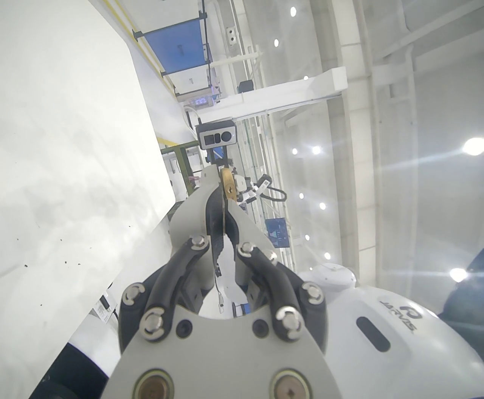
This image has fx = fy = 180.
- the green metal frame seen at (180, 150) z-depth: 180.8 centimeters.
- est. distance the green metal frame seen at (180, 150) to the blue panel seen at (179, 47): 271.2 centimeters.
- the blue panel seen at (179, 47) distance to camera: 316.0 centimeters.
